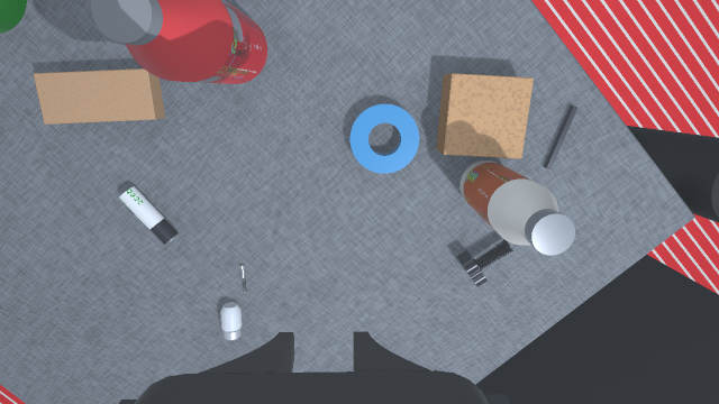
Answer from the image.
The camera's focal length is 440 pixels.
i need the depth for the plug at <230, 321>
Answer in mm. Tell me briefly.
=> Depth: 469 millimeters.
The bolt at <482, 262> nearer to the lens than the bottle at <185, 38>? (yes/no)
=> No
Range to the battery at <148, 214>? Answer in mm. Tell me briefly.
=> 443 millimeters, roughly.
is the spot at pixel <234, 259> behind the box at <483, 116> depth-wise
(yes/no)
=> Yes
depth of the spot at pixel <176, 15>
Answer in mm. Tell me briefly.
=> Somewhere near 246 millimeters.
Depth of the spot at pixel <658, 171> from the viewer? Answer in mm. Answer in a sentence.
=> It's 455 millimeters away.
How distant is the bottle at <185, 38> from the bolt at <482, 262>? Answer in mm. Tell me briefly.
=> Approximately 341 millimeters.
